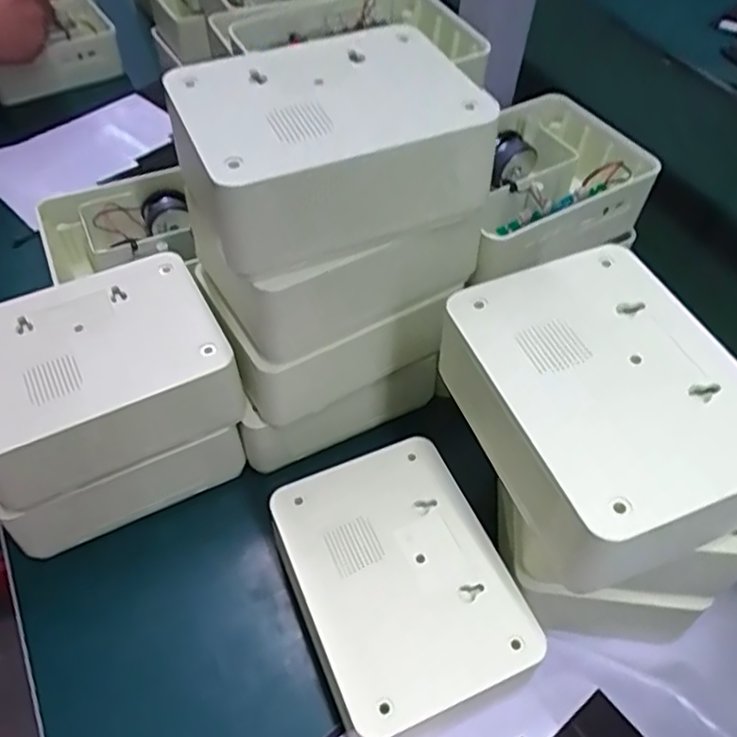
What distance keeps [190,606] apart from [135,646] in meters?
0.035

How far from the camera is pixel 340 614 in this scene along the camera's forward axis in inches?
13.10

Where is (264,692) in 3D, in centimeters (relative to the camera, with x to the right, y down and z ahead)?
(-5.6, 17.4, 35.8)

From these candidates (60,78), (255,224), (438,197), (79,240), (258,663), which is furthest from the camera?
(60,78)

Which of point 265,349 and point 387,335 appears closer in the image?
point 265,349

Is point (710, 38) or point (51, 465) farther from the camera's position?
point (710, 38)

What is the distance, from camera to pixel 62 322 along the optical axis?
1.217 feet

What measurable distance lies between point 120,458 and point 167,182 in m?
0.215

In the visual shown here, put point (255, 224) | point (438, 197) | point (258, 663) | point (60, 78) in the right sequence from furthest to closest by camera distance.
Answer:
1. point (60, 78)
2. point (258, 663)
3. point (438, 197)
4. point (255, 224)

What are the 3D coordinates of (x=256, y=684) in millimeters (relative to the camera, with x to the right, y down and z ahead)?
(-61, 171, 360)

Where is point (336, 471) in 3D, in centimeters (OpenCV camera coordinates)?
(-1.8, 6.0, 38.5)

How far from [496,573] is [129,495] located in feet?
0.710

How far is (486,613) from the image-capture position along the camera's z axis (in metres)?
0.335

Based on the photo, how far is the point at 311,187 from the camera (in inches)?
11.36

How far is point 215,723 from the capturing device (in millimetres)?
349

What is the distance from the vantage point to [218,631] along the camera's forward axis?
1.237ft

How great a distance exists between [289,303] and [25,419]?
141 mm

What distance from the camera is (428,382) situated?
1.503ft

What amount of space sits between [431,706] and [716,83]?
2.576 feet

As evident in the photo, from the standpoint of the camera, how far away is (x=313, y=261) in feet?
1.050

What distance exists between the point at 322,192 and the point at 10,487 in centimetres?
21.8

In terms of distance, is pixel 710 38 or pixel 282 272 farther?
pixel 710 38

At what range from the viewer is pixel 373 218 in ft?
1.028
